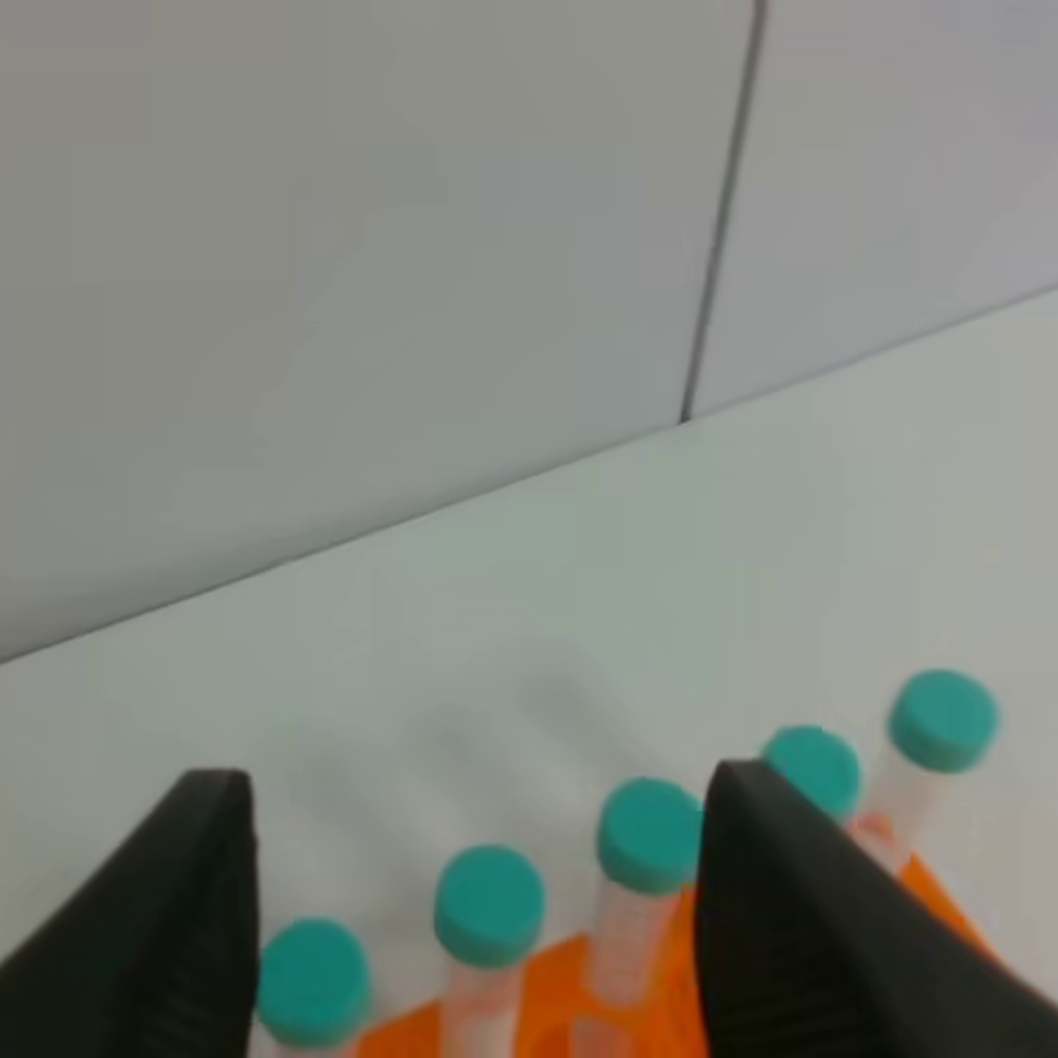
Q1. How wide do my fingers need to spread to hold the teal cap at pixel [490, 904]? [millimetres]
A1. 20 millimetres

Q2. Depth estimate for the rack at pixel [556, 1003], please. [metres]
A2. 0.300 metres

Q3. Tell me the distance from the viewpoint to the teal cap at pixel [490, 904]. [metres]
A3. 0.242 metres

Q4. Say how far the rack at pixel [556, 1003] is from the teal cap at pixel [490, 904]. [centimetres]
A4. 7.2 centimetres

